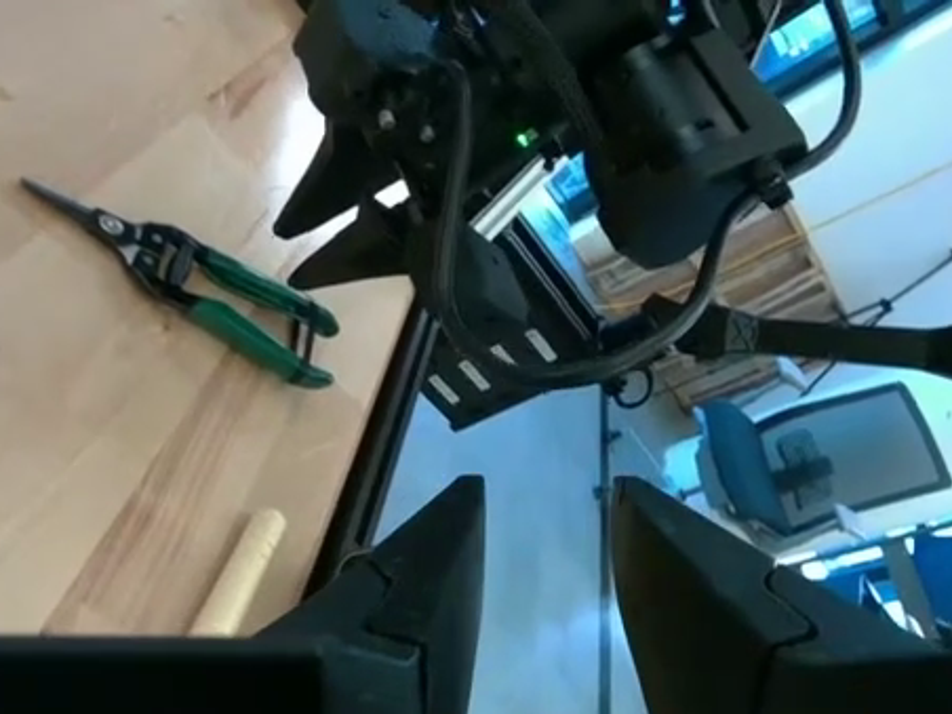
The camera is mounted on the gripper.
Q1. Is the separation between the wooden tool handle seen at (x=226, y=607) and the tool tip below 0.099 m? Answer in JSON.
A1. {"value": false}

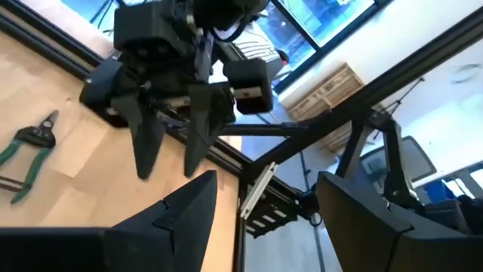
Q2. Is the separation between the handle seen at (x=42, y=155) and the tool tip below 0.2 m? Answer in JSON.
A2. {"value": false}

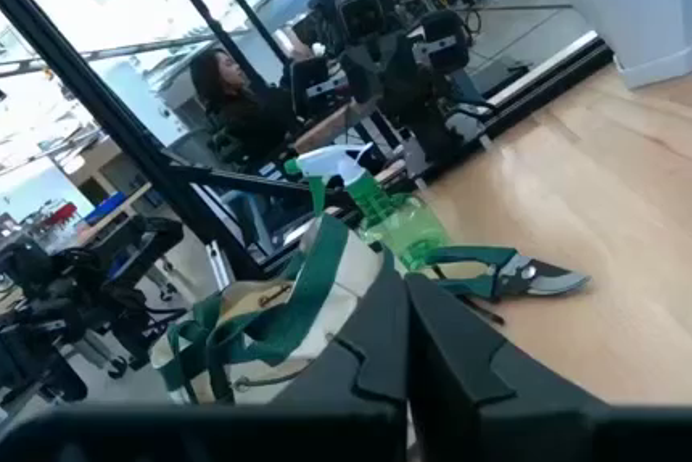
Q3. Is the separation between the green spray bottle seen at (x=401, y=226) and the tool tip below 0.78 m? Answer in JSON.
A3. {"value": true}

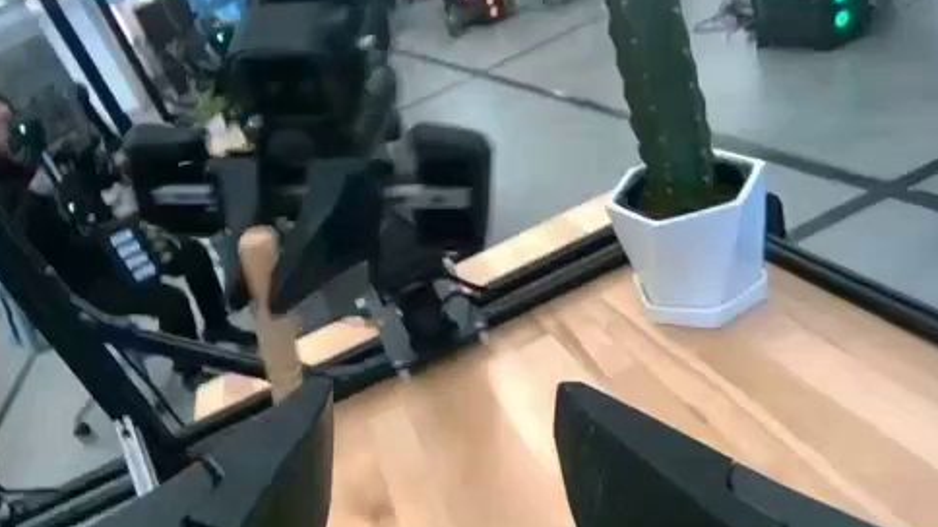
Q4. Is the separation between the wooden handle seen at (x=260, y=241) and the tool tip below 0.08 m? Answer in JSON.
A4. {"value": false}

